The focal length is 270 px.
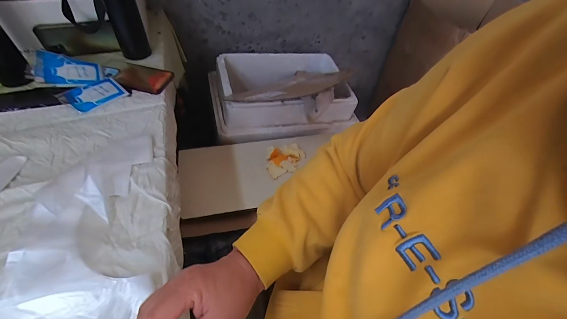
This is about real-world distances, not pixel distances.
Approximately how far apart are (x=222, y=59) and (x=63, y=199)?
0.634 metres

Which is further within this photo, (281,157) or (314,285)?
(281,157)

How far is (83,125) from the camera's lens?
48.9 cm

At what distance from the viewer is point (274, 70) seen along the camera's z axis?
0.974m

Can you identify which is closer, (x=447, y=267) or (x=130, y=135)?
(x=447, y=267)

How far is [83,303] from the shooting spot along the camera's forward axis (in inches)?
12.35

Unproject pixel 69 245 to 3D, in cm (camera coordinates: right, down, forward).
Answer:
(-26.9, 10.8, 34.1)

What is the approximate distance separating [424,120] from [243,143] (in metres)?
0.661

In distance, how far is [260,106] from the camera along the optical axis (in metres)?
0.781

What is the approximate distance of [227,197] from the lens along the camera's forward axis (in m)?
0.691

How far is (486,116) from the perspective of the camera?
16.7 centimetres

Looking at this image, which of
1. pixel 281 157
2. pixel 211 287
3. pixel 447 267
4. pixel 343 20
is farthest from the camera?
pixel 343 20

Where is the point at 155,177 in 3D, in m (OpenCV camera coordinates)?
(-0.205, 0.029, 0.432)

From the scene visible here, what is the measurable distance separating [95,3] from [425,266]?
72.3cm

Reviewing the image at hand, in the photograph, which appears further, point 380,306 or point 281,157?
point 281,157

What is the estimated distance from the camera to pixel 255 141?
2.718 feet

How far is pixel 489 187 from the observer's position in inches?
5.68

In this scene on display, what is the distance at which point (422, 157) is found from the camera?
192 millimetres

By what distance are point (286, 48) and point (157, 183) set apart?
78.1 cm

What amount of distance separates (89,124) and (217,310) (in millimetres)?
424

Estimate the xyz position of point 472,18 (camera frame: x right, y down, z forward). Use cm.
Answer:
(72.7, -54.0, 104.2)

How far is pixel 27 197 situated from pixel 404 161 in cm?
50.6

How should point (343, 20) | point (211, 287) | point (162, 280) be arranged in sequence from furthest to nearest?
point (343, 20)
point (162, 280)
point (211, 287)
